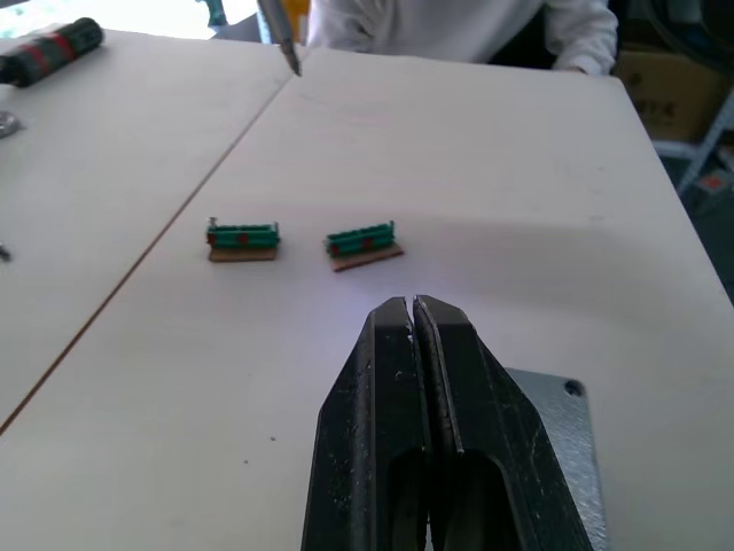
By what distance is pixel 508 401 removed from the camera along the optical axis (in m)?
0.065

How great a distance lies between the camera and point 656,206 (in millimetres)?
366

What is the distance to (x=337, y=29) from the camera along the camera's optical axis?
74.7 centimetres

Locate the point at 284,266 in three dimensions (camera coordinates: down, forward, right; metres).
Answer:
(-0.005, 0.300, -0.055)

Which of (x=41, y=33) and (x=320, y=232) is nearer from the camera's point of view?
(x=320, y=232)

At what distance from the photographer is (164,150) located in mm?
401

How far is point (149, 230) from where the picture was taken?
32.1cm

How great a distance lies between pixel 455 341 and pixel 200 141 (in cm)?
40.3

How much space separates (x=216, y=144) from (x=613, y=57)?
703mm

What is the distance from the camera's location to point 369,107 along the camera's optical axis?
471 millimetres

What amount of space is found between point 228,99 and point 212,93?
0.027m

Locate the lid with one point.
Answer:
[568, 460]

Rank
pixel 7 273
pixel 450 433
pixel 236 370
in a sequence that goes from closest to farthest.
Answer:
1. pixel 450 433
2. pixel 236 370
3. pixel 7 273

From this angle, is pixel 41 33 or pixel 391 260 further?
pixel 41 33

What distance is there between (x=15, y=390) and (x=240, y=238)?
14.6 cm

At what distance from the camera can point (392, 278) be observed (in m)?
0.295

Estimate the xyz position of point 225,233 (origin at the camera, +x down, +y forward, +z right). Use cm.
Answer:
(-2.7, 29.7, -9.4)

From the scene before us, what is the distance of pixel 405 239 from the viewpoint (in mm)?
323
